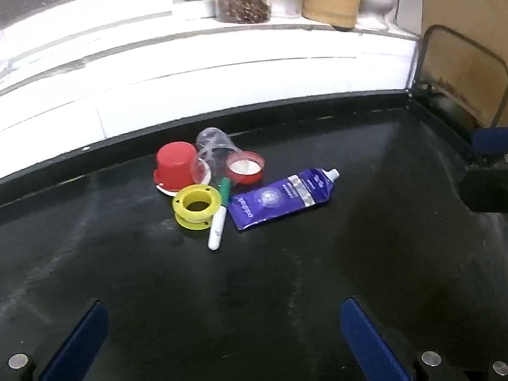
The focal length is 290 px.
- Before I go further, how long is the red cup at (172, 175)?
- About 66 mm
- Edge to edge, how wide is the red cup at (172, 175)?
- About 43 mm
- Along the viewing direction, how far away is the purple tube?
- About 349 mm
